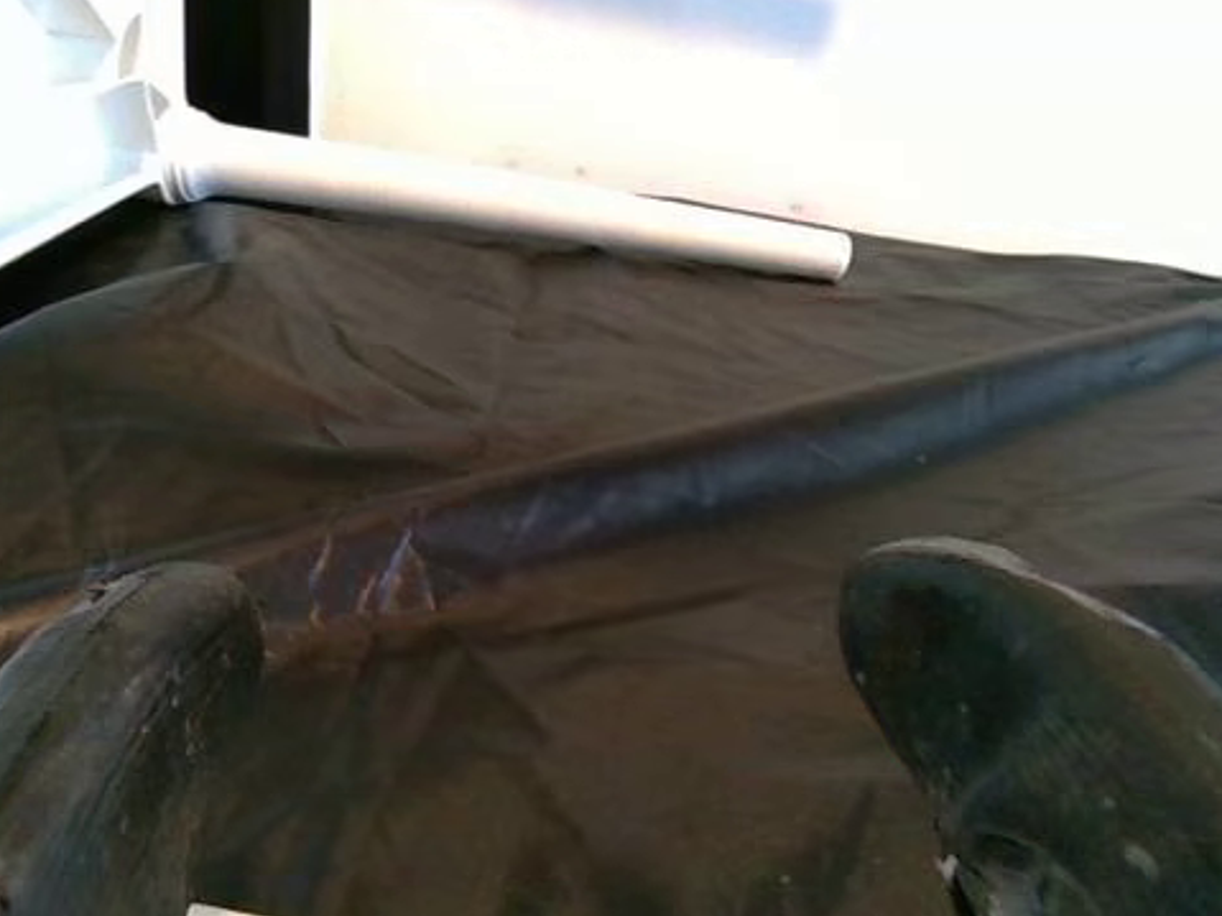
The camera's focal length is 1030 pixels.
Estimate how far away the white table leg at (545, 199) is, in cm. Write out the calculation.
True size ≈ 37.2 cm
Edges: (163, 153), (844, 235)
Size in pixels = √((844 - 163)² + (235 - 153)²) = 686 px
Depth = focal length · true size / size in pixels = 1030 · 37.2 / 686 = 55.9 cm
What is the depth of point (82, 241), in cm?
47.3
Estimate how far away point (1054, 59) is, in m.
0.640
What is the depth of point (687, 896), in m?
0.183
